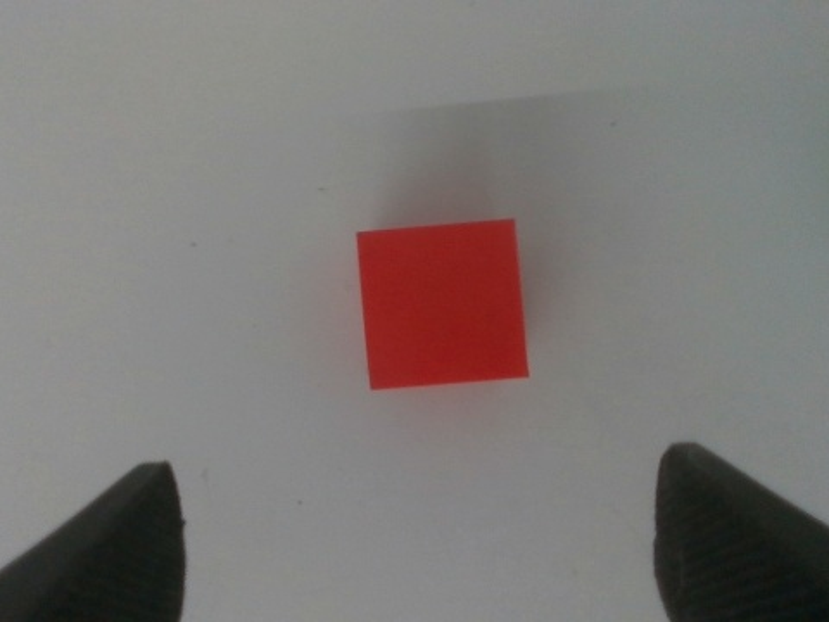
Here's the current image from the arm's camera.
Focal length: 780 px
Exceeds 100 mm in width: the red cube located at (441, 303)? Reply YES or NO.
NO
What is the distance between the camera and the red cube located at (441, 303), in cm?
23.9 cm
